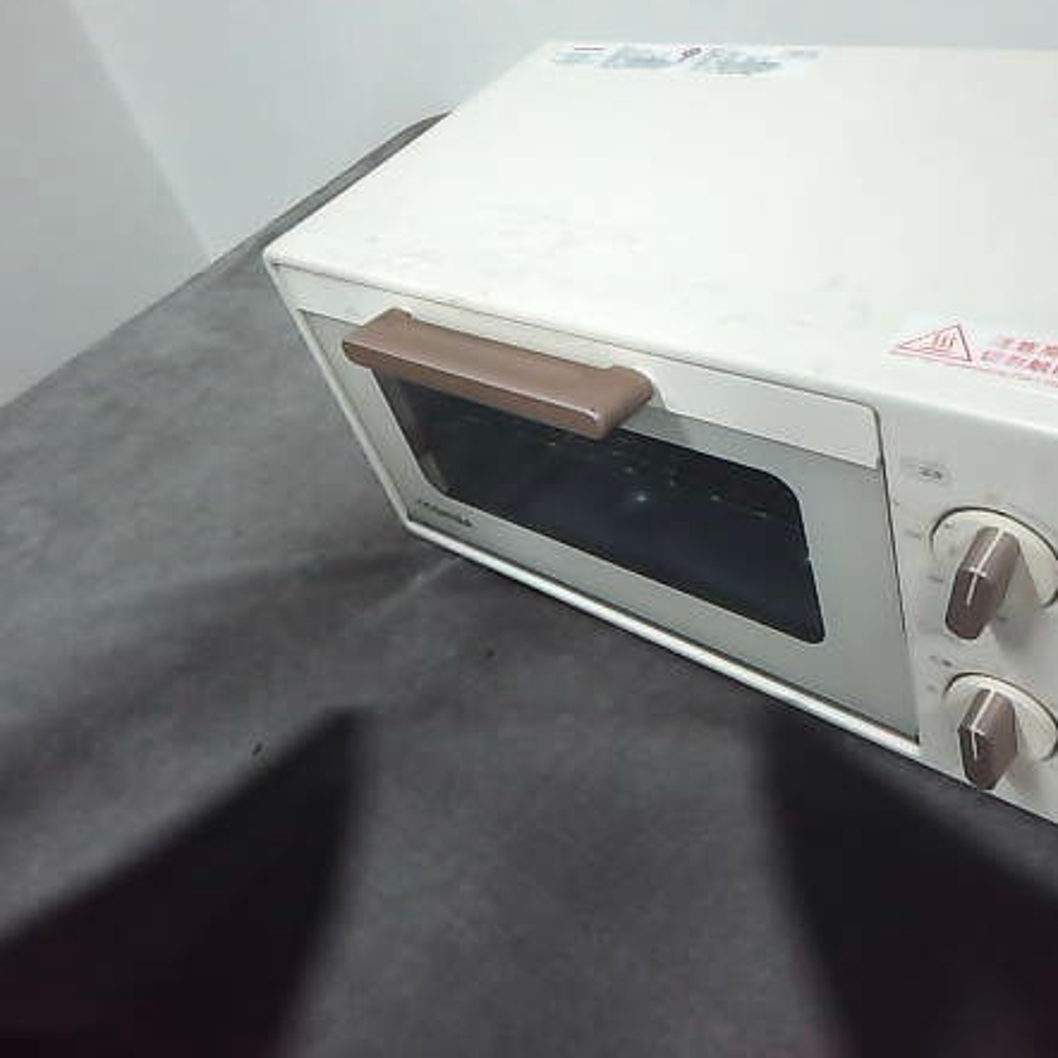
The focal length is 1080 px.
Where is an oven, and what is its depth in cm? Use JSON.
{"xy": [848, 197], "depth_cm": 37.0}
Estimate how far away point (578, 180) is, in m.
0.44
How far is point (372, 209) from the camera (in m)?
0.47
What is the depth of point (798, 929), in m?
0.40
